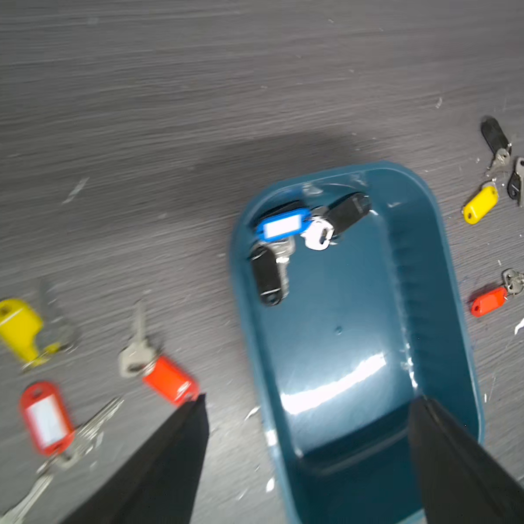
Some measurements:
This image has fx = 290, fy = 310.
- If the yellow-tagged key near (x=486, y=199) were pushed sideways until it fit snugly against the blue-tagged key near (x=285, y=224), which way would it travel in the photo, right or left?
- left
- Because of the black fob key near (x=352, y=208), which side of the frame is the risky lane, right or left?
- right
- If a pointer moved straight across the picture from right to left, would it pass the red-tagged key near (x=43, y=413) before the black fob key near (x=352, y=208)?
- no
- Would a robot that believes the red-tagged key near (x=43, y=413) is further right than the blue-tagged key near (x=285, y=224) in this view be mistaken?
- yes
